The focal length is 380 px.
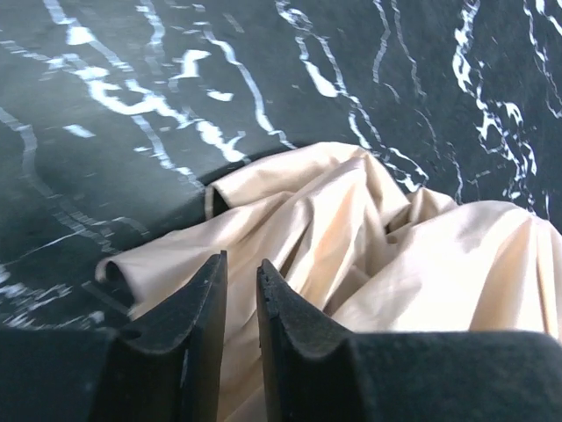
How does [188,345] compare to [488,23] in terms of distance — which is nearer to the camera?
[188,345]

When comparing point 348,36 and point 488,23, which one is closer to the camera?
point 348,36

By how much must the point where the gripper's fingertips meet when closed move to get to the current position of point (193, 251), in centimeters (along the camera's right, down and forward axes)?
(-2.3, -0.1, 1.9)

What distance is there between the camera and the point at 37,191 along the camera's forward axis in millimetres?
151

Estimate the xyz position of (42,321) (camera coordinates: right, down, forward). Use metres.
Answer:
(-0.106, 0.049, 0.158)

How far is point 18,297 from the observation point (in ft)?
0.499

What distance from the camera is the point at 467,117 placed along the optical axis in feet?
0.963

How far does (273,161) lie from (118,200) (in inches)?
3.19

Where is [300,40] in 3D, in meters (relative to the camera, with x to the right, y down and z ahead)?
(0.010, -0.093, 0.208)

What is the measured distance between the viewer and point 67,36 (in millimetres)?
149

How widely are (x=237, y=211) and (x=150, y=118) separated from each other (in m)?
0.059

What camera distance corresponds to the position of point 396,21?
243 mm

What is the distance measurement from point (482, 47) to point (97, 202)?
28.7 cm

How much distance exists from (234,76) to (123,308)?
127 millimetres

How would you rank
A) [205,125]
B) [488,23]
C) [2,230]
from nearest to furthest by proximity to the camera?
1. [2,230]
2. [205,125]
3. [488,23]

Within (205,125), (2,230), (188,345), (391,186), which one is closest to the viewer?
(188,345)

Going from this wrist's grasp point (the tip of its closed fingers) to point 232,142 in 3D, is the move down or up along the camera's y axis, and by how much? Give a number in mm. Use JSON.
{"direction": "up", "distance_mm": 54}

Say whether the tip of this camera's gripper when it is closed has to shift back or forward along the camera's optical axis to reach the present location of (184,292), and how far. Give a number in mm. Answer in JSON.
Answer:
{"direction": "back", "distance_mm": 49}

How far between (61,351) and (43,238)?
14.9cm

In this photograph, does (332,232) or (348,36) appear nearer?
(332,232)

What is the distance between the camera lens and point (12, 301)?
151 mm

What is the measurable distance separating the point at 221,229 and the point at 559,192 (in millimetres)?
361

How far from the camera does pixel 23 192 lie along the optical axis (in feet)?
0.485

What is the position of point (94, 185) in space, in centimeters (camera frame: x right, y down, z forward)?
(-8.3, -1.1, 16.2)

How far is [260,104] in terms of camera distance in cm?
20.1

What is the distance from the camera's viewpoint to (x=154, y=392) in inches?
1.80

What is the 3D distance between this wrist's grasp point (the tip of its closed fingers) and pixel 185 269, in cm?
3.1
